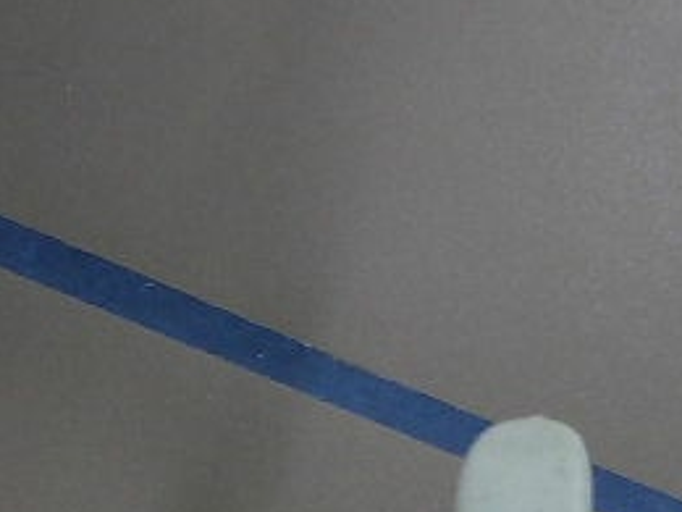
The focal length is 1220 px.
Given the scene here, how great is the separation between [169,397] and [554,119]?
108 millimetres

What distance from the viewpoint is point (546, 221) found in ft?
0.91

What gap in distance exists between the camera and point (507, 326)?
27.0 cm

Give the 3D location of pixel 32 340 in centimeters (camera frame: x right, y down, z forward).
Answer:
(-6.2, 1.7, 25.3)

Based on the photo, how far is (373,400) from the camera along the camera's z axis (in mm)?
262

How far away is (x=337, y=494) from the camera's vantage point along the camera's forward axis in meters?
0.26

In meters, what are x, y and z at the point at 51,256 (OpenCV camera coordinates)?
(-0.060, 0.000, 0.256)

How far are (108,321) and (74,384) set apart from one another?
0.01 metres

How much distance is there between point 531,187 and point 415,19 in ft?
0.15

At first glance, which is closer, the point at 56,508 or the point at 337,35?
the point at 56,508

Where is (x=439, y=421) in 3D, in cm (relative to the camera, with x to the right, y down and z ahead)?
(2.1, 3.6, 26.4)

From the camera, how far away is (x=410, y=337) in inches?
10.47

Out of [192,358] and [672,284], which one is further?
[672,284]

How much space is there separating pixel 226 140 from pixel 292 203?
20 mm

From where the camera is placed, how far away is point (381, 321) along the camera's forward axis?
266 millimetres

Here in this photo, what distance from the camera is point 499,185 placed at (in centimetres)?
27.6

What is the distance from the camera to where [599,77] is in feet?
0.93

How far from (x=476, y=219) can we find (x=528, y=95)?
3.2 centimetres

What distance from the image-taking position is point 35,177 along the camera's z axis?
0.849ft

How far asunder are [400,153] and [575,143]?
0.04 m

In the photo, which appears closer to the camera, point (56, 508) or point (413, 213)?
point (56, 508)
